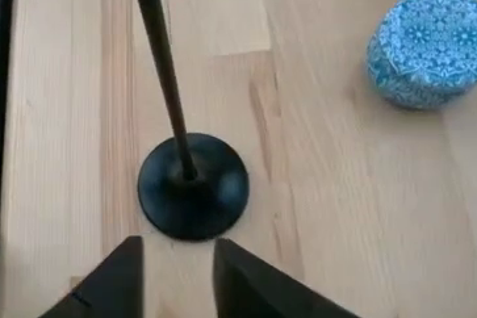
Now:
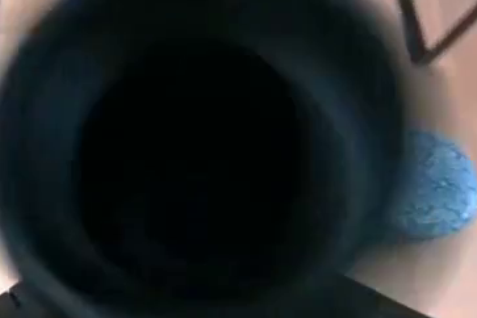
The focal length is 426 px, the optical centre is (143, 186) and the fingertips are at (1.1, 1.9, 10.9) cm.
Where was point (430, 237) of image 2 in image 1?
[456, 89]
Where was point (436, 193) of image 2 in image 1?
[459, 46]
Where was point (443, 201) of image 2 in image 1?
[466, 52]
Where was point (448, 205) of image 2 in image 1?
[472, 55]
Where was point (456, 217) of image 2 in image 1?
out of view
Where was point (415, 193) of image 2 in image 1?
[437, 49]
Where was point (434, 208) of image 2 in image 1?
[457, 60]
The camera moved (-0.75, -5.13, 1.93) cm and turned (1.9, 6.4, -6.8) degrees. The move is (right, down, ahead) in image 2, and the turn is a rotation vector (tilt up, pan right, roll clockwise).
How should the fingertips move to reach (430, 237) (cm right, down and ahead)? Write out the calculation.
Match in image 1: (456, 89)
Lens distortion: small
Without the rotation = (456, 89) rotated by (-1.9, -6.4, 6.8) degrees = (394, 142)
Disparity in y = 142 − 237 = -95 px
Pixels from centre = 142 − 186 = -44 px
Depth = (focal length × move down − pixels from centre × move ahead) / disparity = (426 × (-5.13) − (-44) × 1.93) / (-95) = (-2185.38 − (-84.92)) / (-95) = -2100.46 / (-95) = 22.1 cm
Right of the camera = (x − centre x) × depth / focal length = (430 − 143) × 22.1 / 426 = 14.9 cm
Down from the camera = (y − centre y) × depth / focal length = (237 − 186) × 22.1 / 426 = 2.6 cm
From the fingertips = (right, down, depth) − fingertips = (14.9, 2.6, 22.1) − (1.1, 1.9, 10.9) = (13.8, 0.7, 11.2) cm
Is that point where the fingertips would close? no
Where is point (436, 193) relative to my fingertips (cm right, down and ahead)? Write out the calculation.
Match in image 1: (459, 46)
Lens distortion: small
Without the rotation = (459, 46) rotated by (-1.9, -6.4, 6.8) degrees = (400, 103)
Disparity in y = 103 − 193 = -90 px
Pixels from centre = 103 − 186 = -83 px
Depth = (focal length × move down − pixels from centre × move ahead) / disparity = (426 × (-5.13) − (-83) × 1.93) / (-90) = (-2185.38 − (-160.19)) / (-90) = -2025.19 / (-90) = 22.5 cm
Right of the camera ≈ 15.6 cm
Down from the camera ≈ 0.4 cm
From the fingertips = (right, down, depth) − fingertips = (15.6, 0.4, 22.5) − (1.1, 1.9, 10.9) = (14.5, -1.5, 11.6) cm
Is that point where the fingertips would close? no
